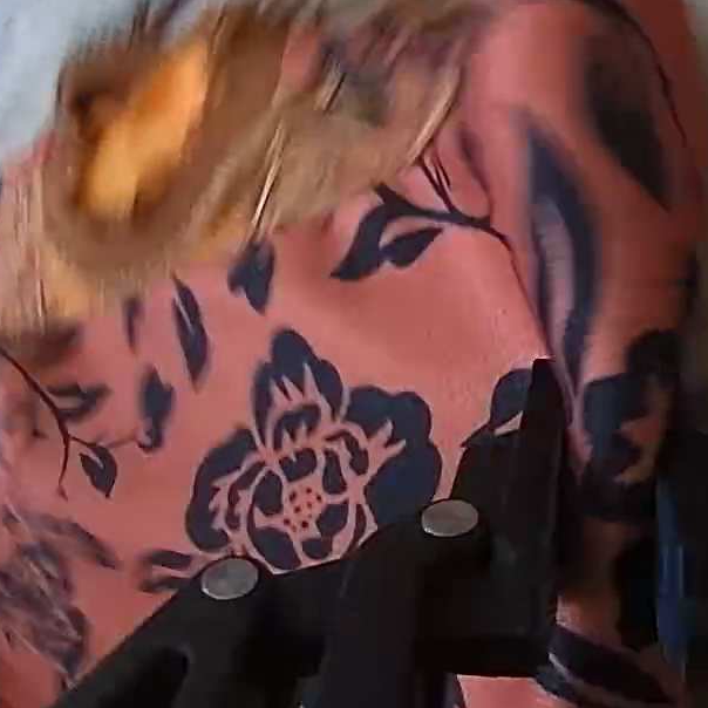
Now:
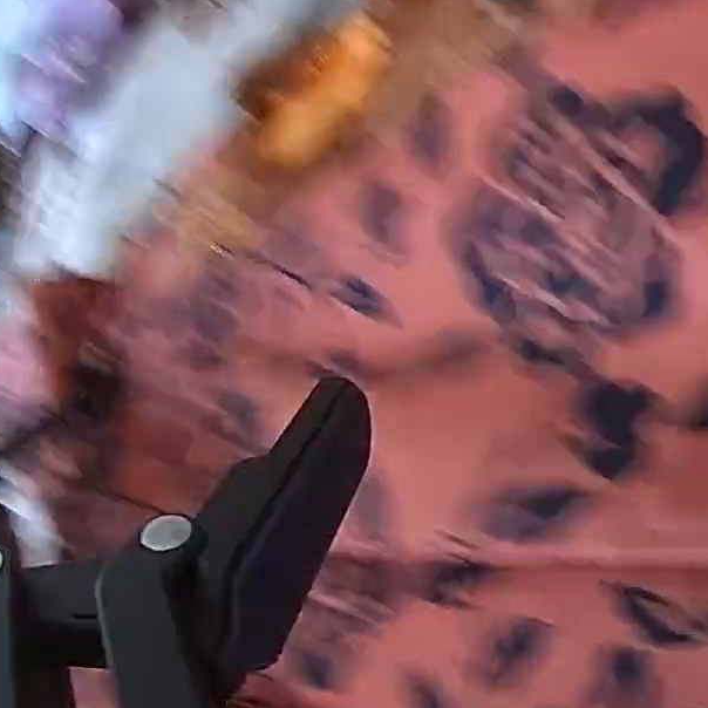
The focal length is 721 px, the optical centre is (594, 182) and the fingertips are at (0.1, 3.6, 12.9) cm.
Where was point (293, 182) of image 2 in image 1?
[95, 238]
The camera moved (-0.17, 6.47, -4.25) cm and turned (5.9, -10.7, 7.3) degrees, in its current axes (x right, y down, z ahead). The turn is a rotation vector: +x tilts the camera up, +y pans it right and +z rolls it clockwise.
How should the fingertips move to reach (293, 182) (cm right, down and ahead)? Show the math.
In image 1: (95, 238)
Lens distortion: too large to triangulate
Estimated depth ≈ 29.7 cm
Right of the camera ≈ -13.2 cm
Down from the camera ≈ 0.0 cm
Offset = (right, down, depth) - fingertips = (-13.2, 0.0, 29.7) - (0.1, 3.6, 12.9) = (-13.3, -3.6, 16.8) cm
Would the fingertips close on that exact spot? no
